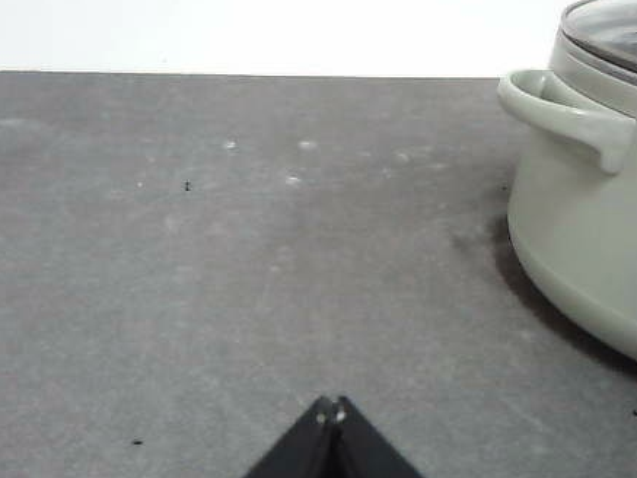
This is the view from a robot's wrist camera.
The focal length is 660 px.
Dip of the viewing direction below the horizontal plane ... 29°
